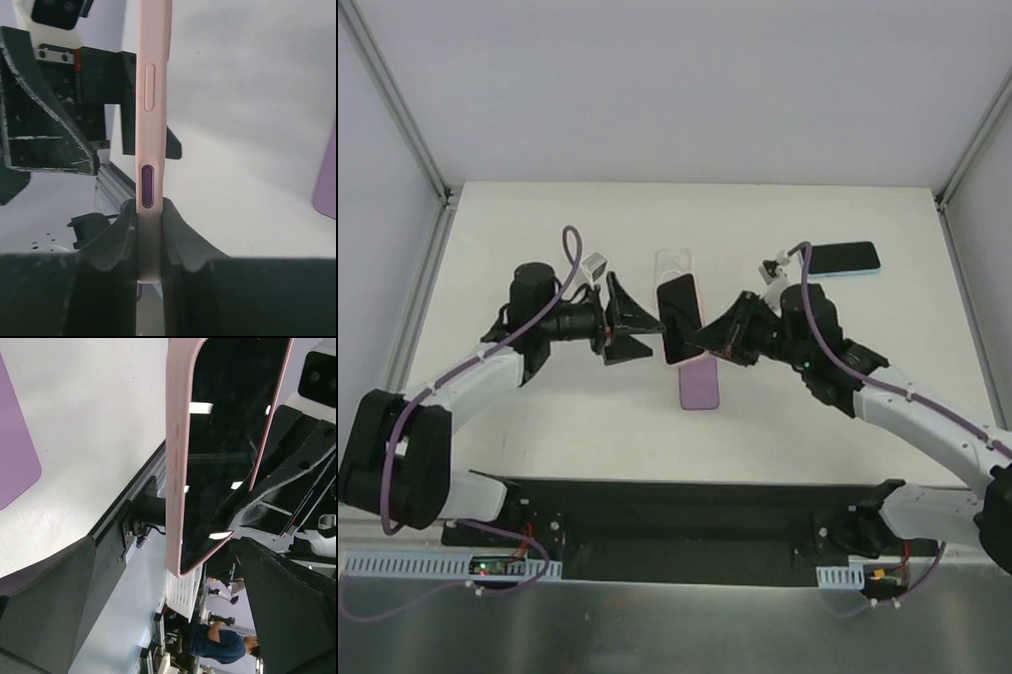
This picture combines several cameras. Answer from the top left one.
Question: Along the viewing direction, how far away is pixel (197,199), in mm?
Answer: 427 millimetres.

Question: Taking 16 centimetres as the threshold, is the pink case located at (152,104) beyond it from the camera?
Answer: No.

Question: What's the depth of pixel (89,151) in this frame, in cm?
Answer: 16.3 centimetres.

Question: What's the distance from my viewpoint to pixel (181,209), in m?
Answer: 0.463 metres.

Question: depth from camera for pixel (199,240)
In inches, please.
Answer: 3.5 inches.

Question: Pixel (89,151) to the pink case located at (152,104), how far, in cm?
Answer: 7.2 centimetres.

